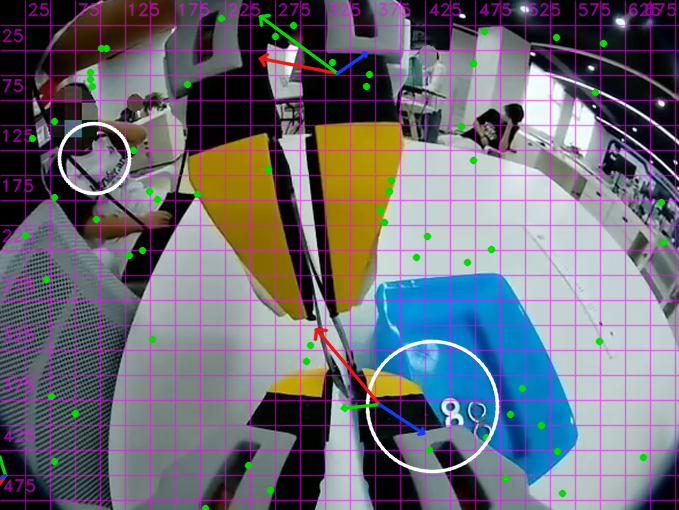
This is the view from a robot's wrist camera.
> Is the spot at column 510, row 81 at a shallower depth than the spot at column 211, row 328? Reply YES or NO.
NO
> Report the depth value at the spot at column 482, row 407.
around 14.0 cm
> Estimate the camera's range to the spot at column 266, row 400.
around 7.4 cm
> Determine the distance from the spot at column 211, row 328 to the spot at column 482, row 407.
around 23.7 cm
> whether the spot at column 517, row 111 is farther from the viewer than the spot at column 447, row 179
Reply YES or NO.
YES
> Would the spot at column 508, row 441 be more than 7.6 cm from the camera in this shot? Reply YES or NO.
YES
